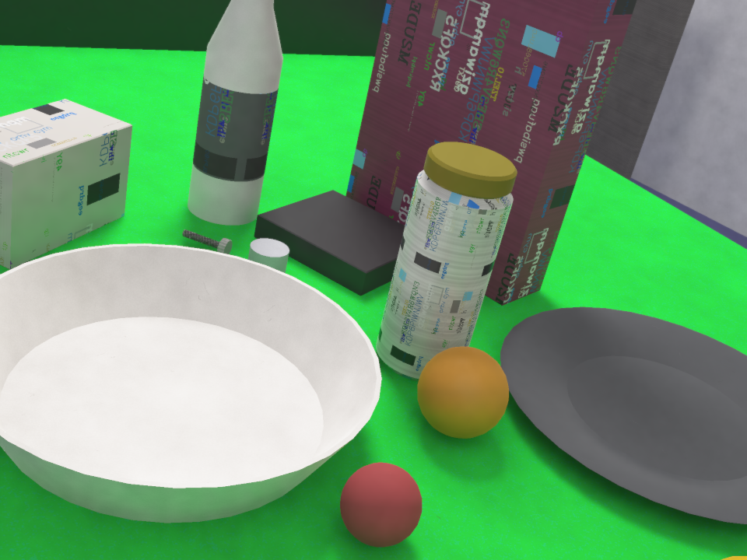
In this picture, how far from the camera is the jar at 445,254, in cm? Roughly is fine. Number only.
=> 59
Give me the depth of the pan at 175,379. Use cm. Roughly is fine. Number only.
=> 58
How far is the ball at 380,505 located from the jar at 445,254, in cm? Roughly is fine. Number only.
=> 18
Is the spot at 111,391 at a shallower depth than the spot at 37,474? Write 1 for yes and 0 for no.
=> 0
What's the camera-distance offset of the spot at 250,214 beyond the ball at 380,505, in cm? Roughly is fine. Number only.
=> 32
Is the spot at 740,409 more than 32 cm from where the picture was taken? Write 1 for yes and 0 for no.
=> 1
When you look at this photo, can you tell me which of the two, the spot at 520,213 or the spot at 591,443, is positioned farther away from the camera that took it?
=> spot at 520,213
What is the depth value of the spot at 98,32, in cm? Roughly is fine. Number only.
=> 111
